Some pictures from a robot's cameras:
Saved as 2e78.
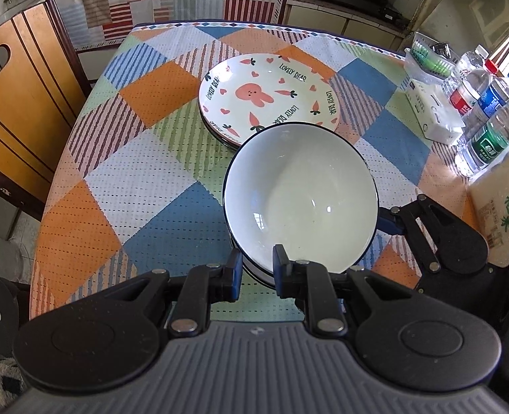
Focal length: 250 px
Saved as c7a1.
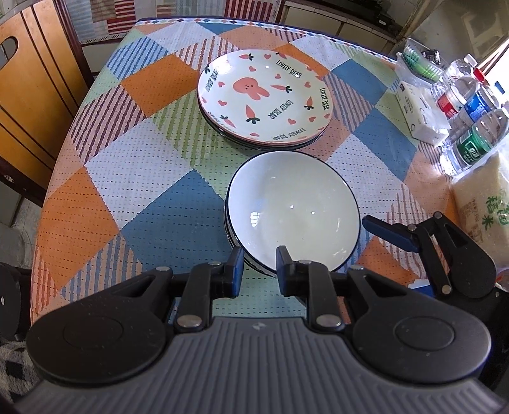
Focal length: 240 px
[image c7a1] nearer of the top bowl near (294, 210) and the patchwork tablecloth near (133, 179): The top bowl.
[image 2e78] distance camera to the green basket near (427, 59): 39.8 cm.
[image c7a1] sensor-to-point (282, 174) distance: 20.8 cm.
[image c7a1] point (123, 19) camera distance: 89.7 cm.
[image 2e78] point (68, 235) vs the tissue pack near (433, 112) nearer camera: Point (68, 235).
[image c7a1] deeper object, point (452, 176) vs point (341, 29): Point (341, 29).
